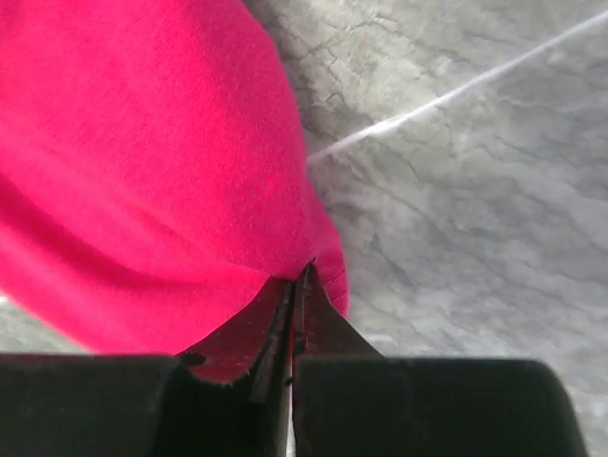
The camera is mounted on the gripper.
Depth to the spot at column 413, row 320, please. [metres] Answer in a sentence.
The spot at column 413, row 320 appears at a camera distance of 0.175 m.
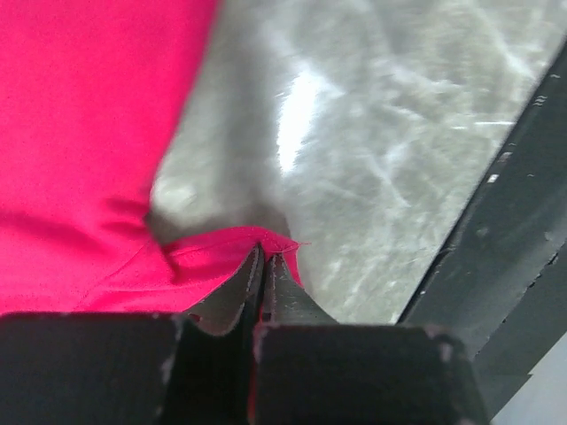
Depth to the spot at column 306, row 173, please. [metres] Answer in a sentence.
The spot at column 306, row 173 appears at a camera distance of 0.153 m.
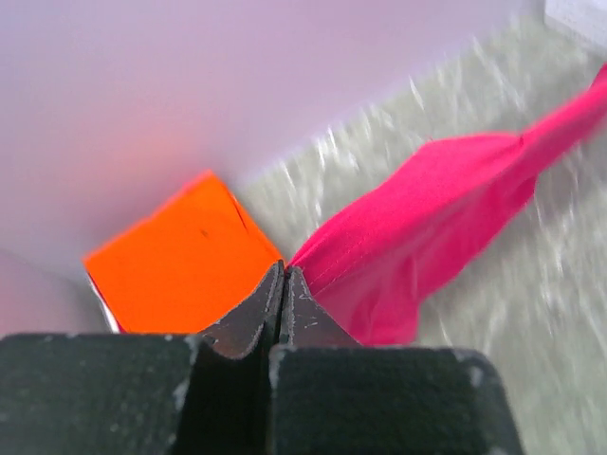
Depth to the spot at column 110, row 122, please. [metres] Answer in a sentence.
The spot at column 110, row 122 appears at a camera distance of 0.435 m.
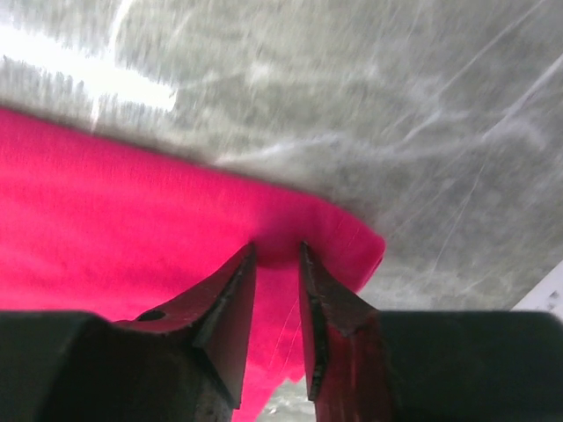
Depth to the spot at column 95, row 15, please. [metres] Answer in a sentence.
The spot at column 95, row 15 appears at a camera distance of 0.101 m.
